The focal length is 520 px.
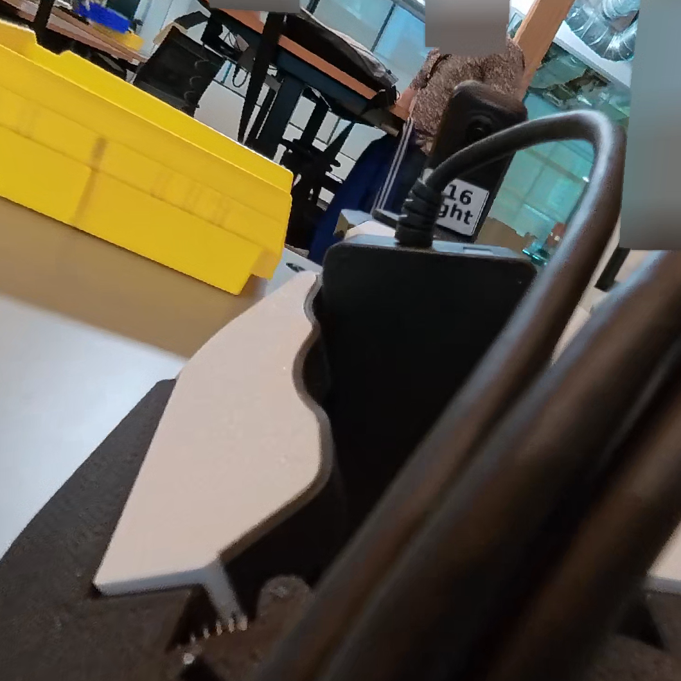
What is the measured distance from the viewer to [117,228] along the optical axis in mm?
441

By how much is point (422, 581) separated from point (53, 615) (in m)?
0.05

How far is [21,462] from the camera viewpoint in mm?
219

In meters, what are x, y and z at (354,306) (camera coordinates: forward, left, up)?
(0.116, -0.004, 0.008)

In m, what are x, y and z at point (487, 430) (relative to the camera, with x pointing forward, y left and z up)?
(0.049, -0.015, -0.009)

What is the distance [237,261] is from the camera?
0.46 metres

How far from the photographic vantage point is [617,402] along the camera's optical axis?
0.04 metres

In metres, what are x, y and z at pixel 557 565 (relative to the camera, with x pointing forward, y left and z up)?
(0.044, -0.019, -0.020)

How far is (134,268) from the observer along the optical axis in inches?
16.97

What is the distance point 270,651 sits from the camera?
0.177ft

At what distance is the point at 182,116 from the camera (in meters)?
0.59

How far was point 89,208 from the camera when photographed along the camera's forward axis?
0.43 metres

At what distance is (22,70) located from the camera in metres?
0.39
